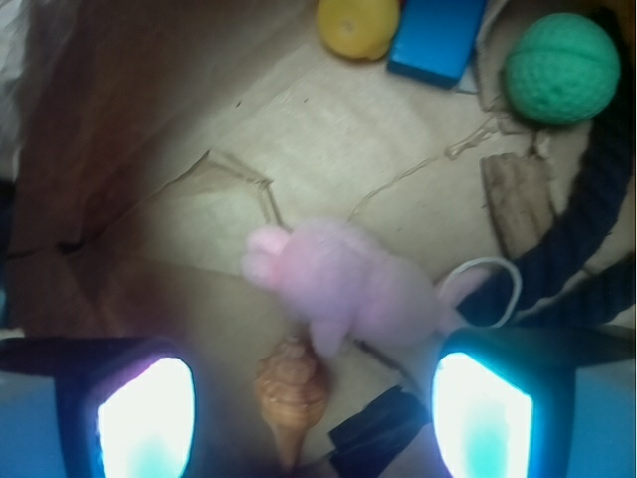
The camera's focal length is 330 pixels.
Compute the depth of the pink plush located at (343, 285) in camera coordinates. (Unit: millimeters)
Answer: I'd say 118 millimeters.
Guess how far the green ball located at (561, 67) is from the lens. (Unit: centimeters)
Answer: Roughly 10.4 centimeters.
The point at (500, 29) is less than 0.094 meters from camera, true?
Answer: no
